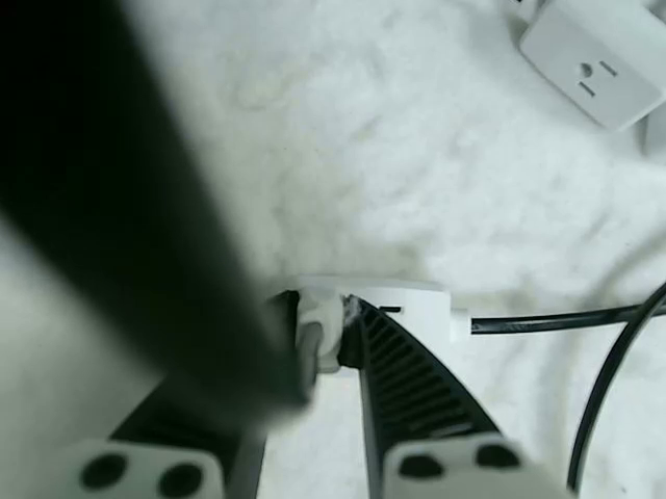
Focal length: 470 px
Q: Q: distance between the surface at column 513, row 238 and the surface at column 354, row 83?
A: About 77 millimeters.
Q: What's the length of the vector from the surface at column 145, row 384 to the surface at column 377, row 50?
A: About 137 millimeters.
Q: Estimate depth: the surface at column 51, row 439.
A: About 147 millimeters.
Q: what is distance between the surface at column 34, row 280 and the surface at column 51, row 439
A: About 51 millimeters.
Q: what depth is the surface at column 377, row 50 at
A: About 166 millimeters.
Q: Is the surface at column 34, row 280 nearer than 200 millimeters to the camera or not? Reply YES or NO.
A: YES.
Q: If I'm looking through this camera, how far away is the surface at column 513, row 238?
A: About 159 millimeters.
